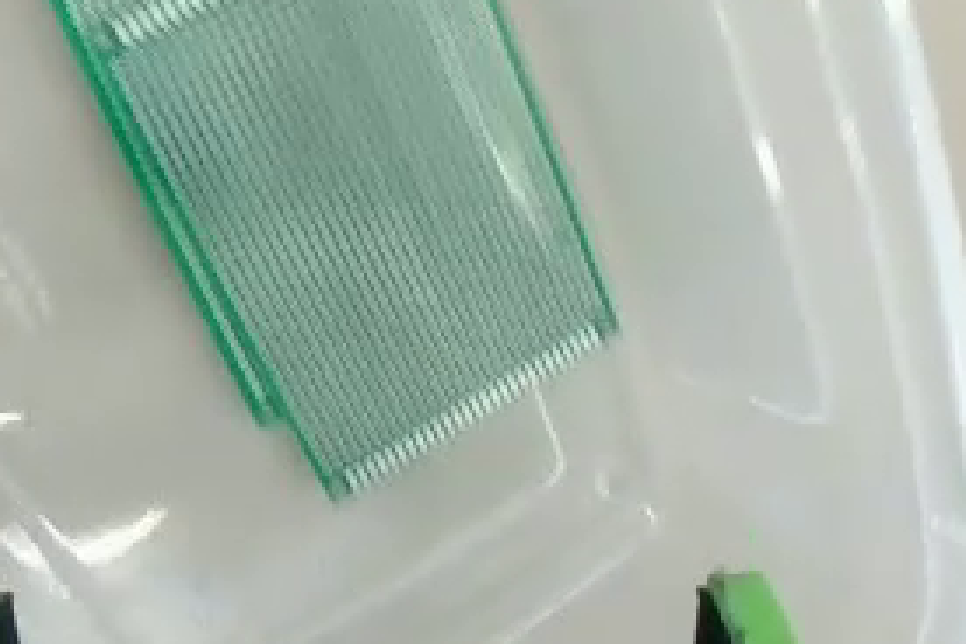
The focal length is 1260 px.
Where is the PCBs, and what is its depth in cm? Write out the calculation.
Pixel: (316, 117)
Endpoints: (155, 219), (515, 46)
Size in the image = √((515 - 155)² + (219 - 46)²) = 399 px
Actual size ≈ 8.4 cm
Distance from the camera = focal length × actual size / size in the image = 1260 × 8.4 / 399 = 26.5 cm
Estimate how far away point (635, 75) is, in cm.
25.7
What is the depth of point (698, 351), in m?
0.289
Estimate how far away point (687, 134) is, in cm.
24.5
